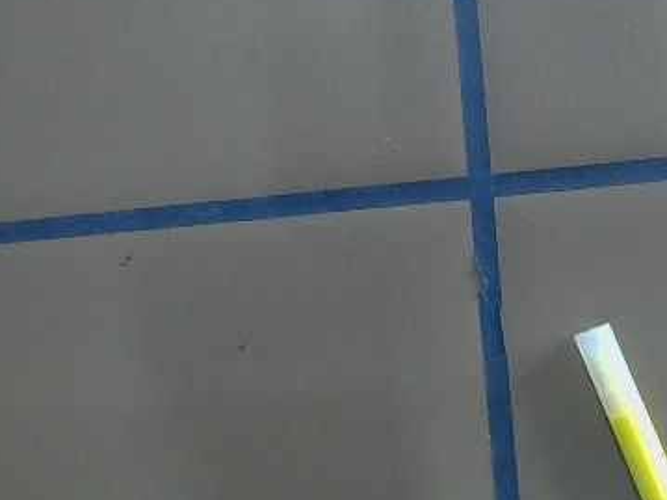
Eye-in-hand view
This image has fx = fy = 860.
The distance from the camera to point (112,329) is 39 cm.
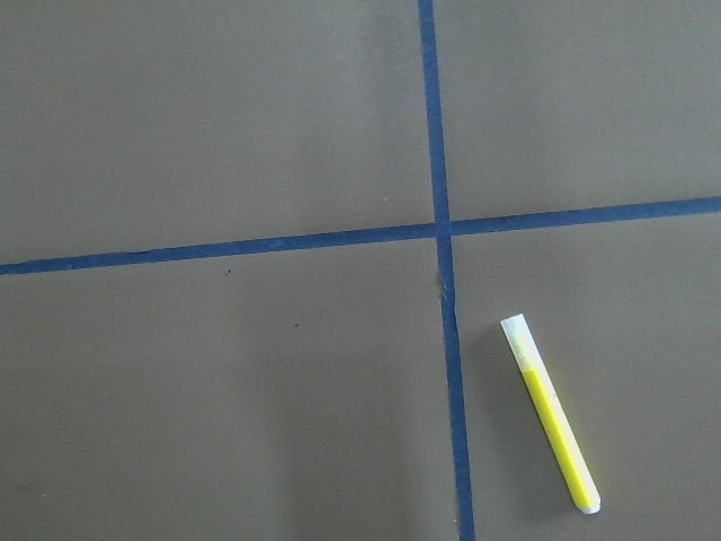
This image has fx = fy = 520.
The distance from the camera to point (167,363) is 39 cm.
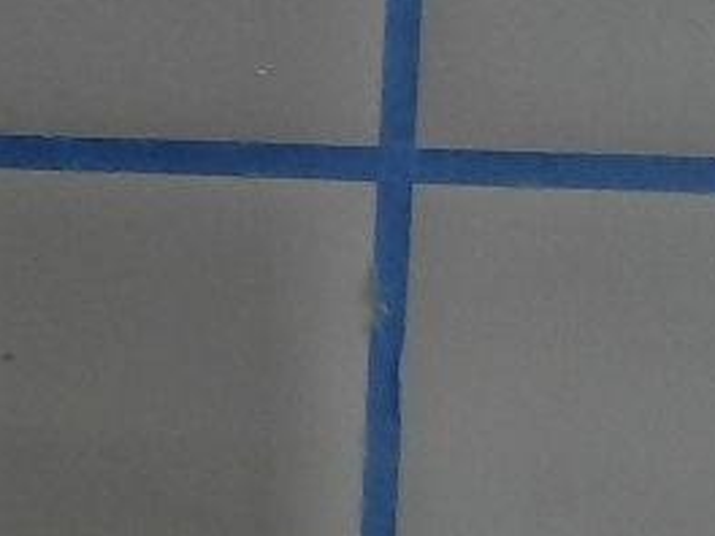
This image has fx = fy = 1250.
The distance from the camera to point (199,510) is 36 cm.
